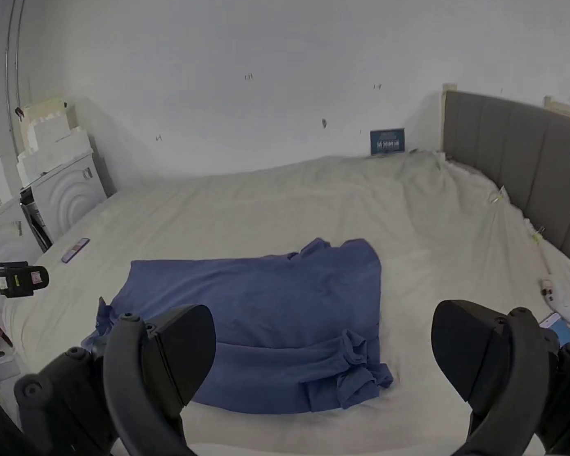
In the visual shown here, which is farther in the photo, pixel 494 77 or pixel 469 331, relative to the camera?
pixel 494 77

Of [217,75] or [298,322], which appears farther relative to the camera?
[217,75]

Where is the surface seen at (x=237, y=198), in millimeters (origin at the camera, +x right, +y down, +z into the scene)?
(-185, -111, 889)

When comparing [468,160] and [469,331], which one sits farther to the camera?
[468,160]

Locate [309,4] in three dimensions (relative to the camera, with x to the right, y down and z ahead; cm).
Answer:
(5.8, -100.0, 71.6)

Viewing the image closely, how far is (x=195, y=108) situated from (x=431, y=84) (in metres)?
1.235

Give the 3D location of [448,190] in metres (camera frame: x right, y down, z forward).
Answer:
(0.500, -0.103, 0.586)

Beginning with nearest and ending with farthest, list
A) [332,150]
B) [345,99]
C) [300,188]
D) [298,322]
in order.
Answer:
[298,322] < [300,188] < [345,99] < [332,150]

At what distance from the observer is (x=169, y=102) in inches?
43.25

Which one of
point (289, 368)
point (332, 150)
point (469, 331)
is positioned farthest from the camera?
point (332, 150)

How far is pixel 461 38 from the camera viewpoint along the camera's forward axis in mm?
631

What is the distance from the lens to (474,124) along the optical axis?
57.1cm

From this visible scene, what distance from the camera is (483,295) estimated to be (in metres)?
0.310

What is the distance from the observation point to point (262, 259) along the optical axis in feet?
1.791

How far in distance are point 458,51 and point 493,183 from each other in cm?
78.6

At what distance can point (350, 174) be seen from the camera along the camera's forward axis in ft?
2.830

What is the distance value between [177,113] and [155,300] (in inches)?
41.84

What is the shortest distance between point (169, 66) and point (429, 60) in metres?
1.364

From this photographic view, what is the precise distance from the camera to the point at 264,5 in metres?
0.748

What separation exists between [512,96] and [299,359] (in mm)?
1566

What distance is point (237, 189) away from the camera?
0.973 m

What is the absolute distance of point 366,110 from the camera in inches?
38.10

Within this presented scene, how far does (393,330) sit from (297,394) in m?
0.184
